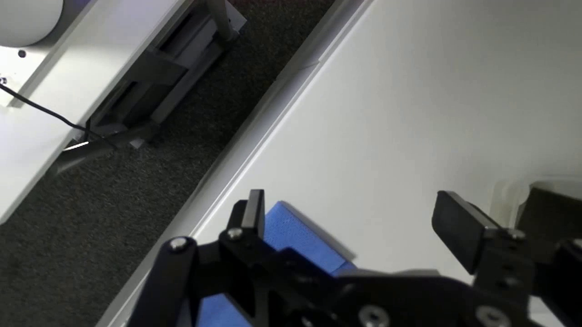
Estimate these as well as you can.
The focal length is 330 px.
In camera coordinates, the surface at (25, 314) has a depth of 48.2 inches.
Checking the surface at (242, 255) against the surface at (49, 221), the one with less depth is the surface at (242, 255).
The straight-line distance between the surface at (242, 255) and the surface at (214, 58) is 40.7 inches.
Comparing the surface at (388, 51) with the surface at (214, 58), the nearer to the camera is the surface at (388, 51).
